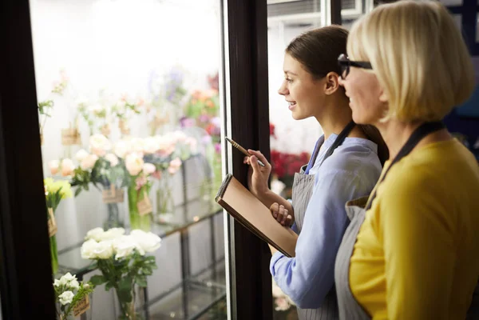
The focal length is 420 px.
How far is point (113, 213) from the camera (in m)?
1.595
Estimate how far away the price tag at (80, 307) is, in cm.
121.6
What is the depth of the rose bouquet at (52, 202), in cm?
122.1
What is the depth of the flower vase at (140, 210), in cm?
167.0
